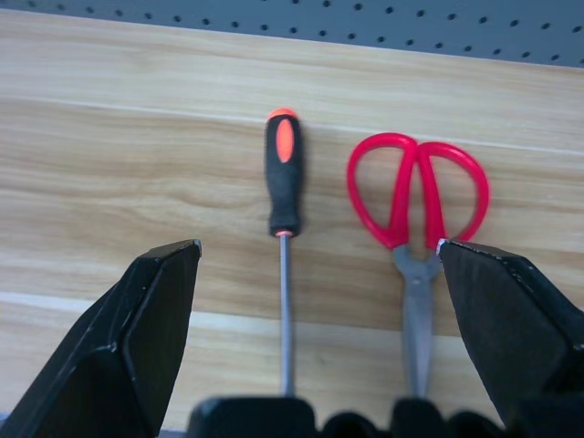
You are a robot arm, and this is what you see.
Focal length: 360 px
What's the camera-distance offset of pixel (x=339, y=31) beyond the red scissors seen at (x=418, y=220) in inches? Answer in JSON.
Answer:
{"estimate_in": 2}
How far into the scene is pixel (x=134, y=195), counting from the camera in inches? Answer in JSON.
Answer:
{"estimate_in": 9}
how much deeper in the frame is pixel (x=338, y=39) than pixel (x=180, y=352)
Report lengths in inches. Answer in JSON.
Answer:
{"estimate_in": 8}
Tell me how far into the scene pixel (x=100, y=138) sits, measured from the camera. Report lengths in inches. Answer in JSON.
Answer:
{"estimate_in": 9}
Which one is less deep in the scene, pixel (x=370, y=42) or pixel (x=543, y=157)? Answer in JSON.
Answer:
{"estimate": "pixel (x=543, y=157)"}
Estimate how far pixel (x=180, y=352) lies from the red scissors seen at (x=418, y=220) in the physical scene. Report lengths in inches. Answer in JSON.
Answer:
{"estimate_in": 7}
